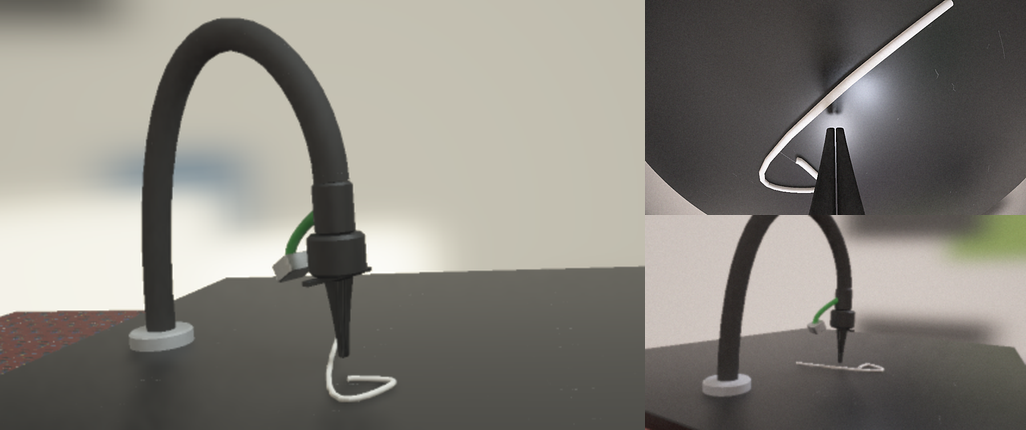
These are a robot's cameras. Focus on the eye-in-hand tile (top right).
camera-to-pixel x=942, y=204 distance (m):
0.231
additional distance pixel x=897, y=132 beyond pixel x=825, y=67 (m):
0.028
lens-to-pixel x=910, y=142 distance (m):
0.137
